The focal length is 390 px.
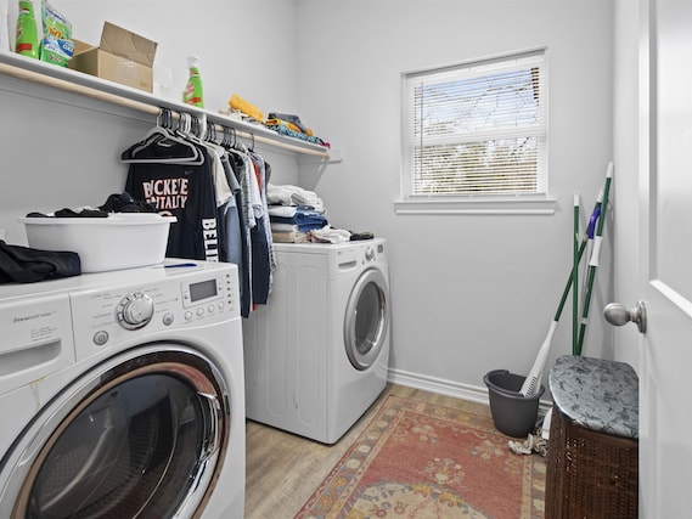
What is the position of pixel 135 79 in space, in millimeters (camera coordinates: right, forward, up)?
(-817, 1546, 700)

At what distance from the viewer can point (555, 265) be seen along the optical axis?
2.11 metres

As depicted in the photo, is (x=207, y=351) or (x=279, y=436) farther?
(x=279, y=436)

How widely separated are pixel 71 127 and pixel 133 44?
0.41m

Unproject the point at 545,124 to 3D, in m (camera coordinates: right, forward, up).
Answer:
(1.12, 2.15, 0.76)

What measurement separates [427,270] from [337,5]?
6.22ft

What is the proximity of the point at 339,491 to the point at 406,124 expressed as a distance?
2.10 m

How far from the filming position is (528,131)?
7.21 ft

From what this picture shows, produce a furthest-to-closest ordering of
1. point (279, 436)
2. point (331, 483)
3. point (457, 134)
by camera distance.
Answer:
point (457, 134) > point (279, 436) > point (331, 483)

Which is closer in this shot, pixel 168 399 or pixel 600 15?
pixel 168 399

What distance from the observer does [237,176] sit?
1.85 metres

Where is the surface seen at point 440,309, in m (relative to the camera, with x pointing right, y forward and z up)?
(0.60, 2.44, -0.31)

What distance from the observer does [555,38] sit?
203 centimetres

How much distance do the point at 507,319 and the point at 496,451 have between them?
0.74 meters

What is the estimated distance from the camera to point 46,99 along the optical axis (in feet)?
4.90

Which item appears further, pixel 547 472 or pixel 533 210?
pixel 533 210

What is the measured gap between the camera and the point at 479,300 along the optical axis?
2.32 meters

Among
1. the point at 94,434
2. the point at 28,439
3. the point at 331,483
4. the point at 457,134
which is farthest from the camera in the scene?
the point at 457,134

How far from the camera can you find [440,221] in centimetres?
239

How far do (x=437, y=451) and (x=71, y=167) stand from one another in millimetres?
2019

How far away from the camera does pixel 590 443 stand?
42.9 inches

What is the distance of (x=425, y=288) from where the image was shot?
2.47m

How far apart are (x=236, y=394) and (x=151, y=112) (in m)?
1.21
